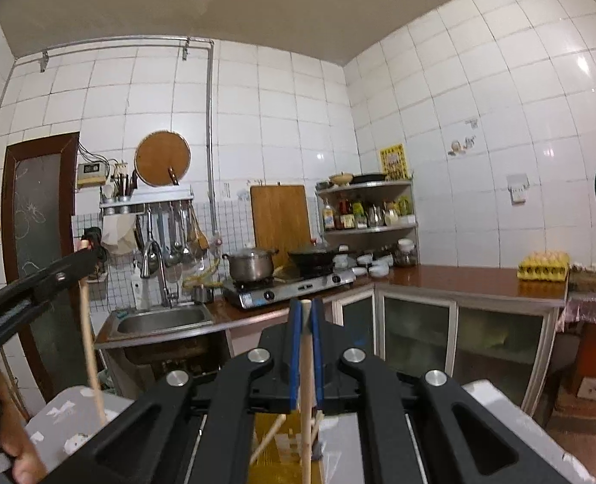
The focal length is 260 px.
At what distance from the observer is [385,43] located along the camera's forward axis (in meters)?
1.749

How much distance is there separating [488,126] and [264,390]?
1.857m

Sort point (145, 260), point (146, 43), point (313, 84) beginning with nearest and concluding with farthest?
point (145, 260), point (146, 43), point (313, 84)

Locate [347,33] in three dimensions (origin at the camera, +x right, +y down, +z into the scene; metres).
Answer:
(0.412, -1.772, 1.701)

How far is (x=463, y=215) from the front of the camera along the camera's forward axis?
1525mm

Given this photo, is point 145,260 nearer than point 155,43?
Yes

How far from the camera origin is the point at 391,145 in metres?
1.969

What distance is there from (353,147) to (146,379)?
8.165ft

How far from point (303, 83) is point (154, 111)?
127.5 cm

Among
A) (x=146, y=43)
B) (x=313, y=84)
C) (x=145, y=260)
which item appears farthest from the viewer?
(x=313, y=84)

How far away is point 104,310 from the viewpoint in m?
1.267

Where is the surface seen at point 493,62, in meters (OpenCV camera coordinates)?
(1.261, -1.157, 1.047)

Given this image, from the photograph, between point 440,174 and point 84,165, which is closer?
point 84,165

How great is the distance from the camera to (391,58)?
175.4 cm

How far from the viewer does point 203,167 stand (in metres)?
1.605

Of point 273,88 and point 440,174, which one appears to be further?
point 273,88

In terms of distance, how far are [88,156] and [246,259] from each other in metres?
1.211

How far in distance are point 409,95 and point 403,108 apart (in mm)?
121

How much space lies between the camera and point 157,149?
4.666 feet

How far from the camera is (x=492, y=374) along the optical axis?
923mm

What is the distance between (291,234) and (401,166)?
1024 mm

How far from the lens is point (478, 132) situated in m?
1.309

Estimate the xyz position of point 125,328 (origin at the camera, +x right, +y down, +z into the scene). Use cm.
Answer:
(-81.5, 41.2, 101.2)
